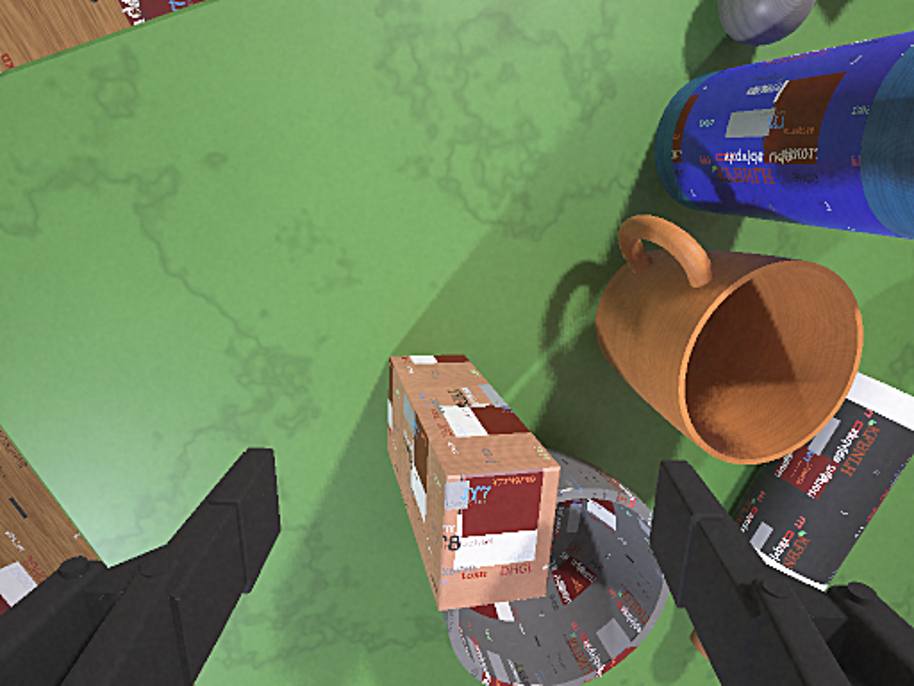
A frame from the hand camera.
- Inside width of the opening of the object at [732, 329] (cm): 8
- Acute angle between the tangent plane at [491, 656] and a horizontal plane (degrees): 88
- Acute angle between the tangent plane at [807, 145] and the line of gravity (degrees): 0
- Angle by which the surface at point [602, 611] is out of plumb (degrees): 5
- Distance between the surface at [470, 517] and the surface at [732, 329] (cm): 20
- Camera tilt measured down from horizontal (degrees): 68
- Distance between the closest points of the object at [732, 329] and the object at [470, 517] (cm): 6
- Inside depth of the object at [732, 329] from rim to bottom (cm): 8
